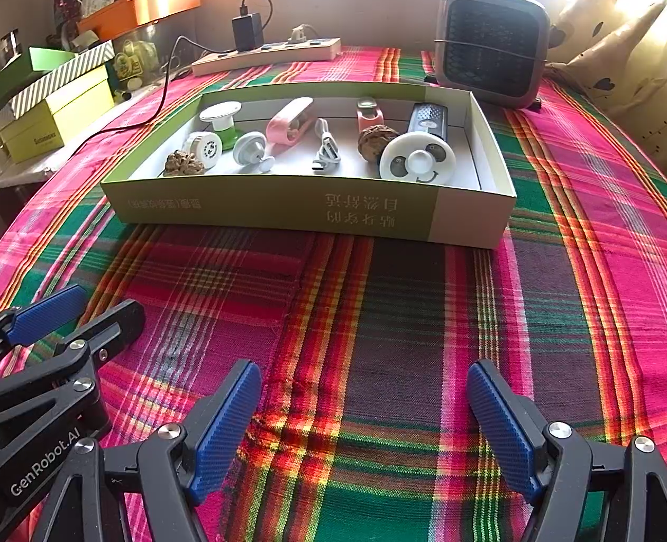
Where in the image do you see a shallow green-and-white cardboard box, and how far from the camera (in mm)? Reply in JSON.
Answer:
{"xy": [279, 209], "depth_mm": 158}

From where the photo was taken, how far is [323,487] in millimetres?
92

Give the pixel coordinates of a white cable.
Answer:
[327,150]

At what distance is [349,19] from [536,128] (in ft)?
1.536

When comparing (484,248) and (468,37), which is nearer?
(484,248)

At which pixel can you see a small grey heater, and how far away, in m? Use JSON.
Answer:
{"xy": [493, 45], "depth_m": 0.236}

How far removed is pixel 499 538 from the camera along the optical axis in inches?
2.79

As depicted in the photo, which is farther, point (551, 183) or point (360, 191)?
point (551, 183)

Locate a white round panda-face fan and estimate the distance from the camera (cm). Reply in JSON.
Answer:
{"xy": [418, 158], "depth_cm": 16.7}

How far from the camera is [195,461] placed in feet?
0.206

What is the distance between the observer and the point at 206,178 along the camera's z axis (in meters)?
0.150

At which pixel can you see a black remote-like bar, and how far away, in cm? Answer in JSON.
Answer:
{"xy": [428, 119], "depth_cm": 20.2}

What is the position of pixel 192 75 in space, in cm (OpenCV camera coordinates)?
(-26.6, -35.7, 48.0)

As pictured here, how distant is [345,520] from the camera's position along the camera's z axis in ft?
0.275

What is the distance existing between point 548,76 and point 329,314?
599 mm

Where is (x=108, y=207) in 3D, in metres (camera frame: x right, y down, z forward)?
(-0.184, -0.052, 0.215)

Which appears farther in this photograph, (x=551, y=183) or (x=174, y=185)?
(x=551, y=183)

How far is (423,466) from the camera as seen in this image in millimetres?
94

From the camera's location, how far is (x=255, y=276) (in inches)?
6.09

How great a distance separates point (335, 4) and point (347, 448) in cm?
70.4

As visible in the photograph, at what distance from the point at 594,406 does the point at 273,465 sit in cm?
13.1

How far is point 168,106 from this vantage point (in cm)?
35.7

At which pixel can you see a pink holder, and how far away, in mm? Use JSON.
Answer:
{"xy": [290, 122], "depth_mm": 215}
